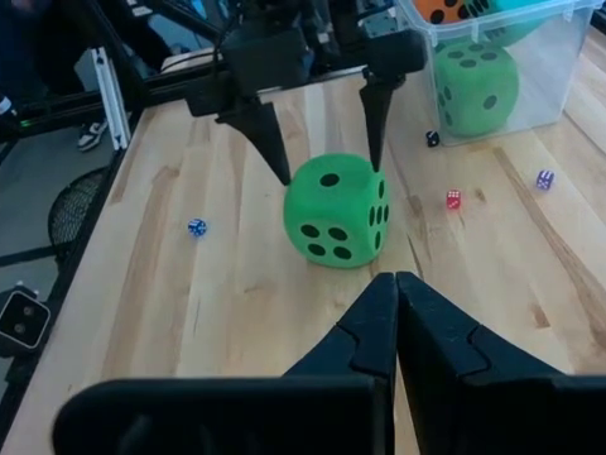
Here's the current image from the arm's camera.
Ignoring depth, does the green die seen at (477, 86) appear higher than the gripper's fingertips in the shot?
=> yes
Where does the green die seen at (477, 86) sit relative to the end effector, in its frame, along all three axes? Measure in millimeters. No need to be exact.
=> right by 108 millimetres, then up by 39 millimetres, then forward by 353 millimetres
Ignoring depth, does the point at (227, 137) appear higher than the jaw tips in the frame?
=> yes
